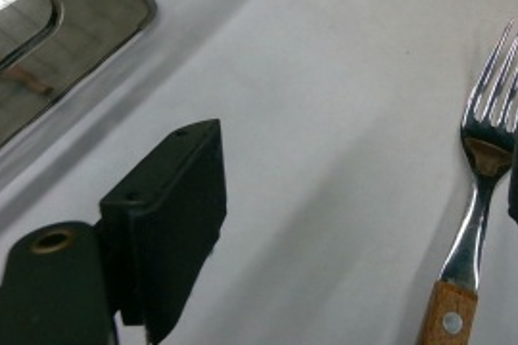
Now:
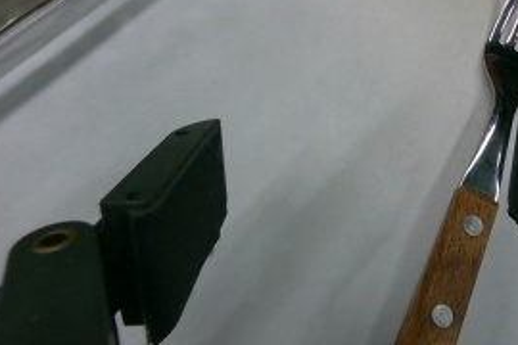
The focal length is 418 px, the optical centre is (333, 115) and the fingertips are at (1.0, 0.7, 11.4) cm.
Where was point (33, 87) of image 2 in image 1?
[27, 200]
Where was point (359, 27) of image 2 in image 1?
[336, 114]
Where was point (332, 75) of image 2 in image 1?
[312, 167]
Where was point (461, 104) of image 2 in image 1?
[439, 187]
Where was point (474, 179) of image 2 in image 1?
[453, 271]
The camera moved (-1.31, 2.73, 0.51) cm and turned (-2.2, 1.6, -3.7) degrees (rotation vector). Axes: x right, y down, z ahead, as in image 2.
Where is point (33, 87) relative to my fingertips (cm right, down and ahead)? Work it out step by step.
Same point in image 1: (27, 200)
Lens distortion: small
Without the rotation = (27, 200) rotated by (2.2, -1.6, 3.7) degrees = (6, 165)
Parallax in y = 165 - 87 = 78 px
Pixels from centre = 165 - 115 = 50 px
Depth = (focal length * move down - pixels from centre * move ahead) / parallax = (418 * 2.73 - 50 * 0.51) / 78 = (1141.14 - 25.5) / 78 = 1115.64 / 78 = 14.3 cm
Right of the camera = (x - centre x) * depth / focal length = (33 - 333) * 14.3 / 418 = -10.3 cm
Down from the camera = (y - centre y) * depth / focal length = (87 - 115) * 14.3 / 418 = -1.0 cm
From the fingertips = (right, down, depth) - fingertips = (-10.3, -1.0, 14.3) - (1.0, 0.7, 11.4) = (-11.3, -1.7, 2.9) cm
Would the fingertips close on that exact spot? no
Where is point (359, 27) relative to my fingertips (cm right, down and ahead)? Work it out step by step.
Same point in image 1: (336, 114)
Lens distortion: small
Without the rotation = (336, 114) rotated by (2.2, -1.6, 3.7) degrees = (325, 98)
Parallax in y = 98 - 27 = 71 px
Pixels from centre = 98 - 115 = -17 px
Depth = (focal length * move down - pixels from centre * move ahead) / parallax = (418 * 2.73 - (-17) * 0.51) / 71 = (1141.14 - (-8.67)) / 71 = 1149.81 / 71 = 16.2 cm
Right of the camera = (x - centre x) * depth / focal length = (359 - 333) * 16.2 / 418 = 1.0 cm
Down from the camera = (y - centre y) * depth / focal length = (27 - 115) * 16.2 / 418 = -3.4 cm
From the fingertips = (right, down, depth) - fingertips = (1.0, -3.4, 16.2) - (1.0, 0.7, 11.4) = (0.0, -4.1, 4.8) cm
Would the fingertips close on that exact spot? no
